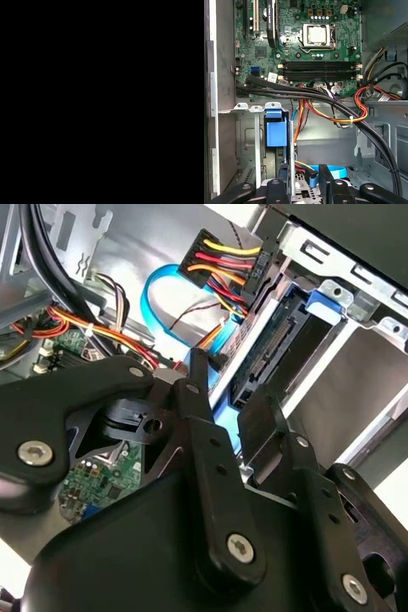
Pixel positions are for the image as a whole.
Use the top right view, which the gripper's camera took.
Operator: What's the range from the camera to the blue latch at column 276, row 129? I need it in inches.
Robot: ~7.0 in
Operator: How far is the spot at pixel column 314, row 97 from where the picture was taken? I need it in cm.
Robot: ~26.7 cm
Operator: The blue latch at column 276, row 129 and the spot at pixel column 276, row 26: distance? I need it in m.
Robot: ~0.165 m
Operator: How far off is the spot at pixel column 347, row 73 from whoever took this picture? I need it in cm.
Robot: ~33.4 cm
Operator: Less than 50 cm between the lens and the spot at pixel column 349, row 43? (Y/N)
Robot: Y
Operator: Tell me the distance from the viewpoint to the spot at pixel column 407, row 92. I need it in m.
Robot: ~0.360 m
